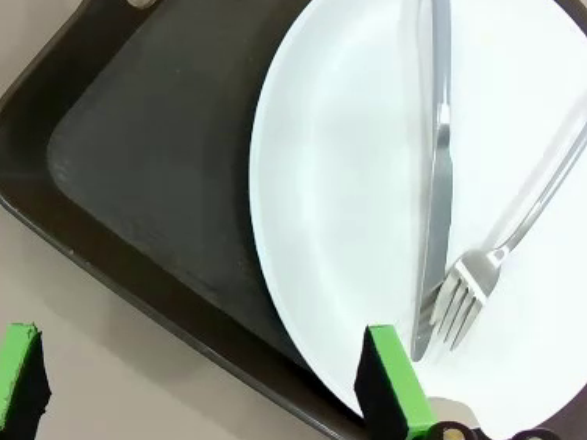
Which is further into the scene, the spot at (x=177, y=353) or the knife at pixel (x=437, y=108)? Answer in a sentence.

The knife at pixel (x=437, y=108) is further away.

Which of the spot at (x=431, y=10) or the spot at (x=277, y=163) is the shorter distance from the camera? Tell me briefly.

Looks like the spot at (x=277, y=163).

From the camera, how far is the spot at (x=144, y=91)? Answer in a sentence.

The depth is 239 mm.

